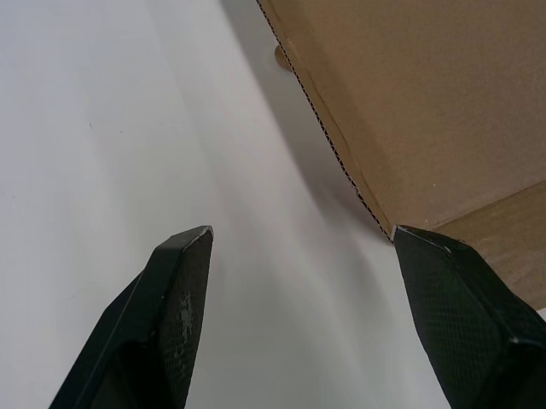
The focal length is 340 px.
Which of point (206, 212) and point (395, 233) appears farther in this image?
point (206, 212)

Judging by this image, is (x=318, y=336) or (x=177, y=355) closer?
(x=177, y=355)

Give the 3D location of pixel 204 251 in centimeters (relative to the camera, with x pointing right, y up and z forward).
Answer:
(-1.9, -1.2, 9.0)

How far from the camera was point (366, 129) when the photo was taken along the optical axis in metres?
0.145

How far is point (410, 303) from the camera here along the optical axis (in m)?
0.094

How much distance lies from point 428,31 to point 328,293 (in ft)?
0.424

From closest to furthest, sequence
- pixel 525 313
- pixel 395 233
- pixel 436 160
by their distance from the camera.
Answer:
pixel 525 313, pixel 395 233, pixel 436 160

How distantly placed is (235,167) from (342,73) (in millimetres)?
65

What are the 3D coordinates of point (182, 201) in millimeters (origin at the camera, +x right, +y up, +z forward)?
(-43, 2, 156)

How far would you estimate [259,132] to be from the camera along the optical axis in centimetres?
16.4

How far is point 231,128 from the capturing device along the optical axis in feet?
0.543

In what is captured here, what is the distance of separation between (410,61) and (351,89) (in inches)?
1.23

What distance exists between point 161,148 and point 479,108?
147 mm

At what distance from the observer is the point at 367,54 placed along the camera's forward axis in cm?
15.4

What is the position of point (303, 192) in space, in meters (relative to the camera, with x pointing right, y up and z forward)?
(0.013, 0.006, 0.155)

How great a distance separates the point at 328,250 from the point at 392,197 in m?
0.035

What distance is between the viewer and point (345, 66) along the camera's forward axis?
0.153 meters

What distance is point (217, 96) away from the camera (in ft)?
0.560

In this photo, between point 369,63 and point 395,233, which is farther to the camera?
point 369,63

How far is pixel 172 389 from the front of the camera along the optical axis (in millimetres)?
65

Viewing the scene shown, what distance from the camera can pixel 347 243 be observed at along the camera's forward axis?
5.81 inches

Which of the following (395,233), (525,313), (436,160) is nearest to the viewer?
(525,313)
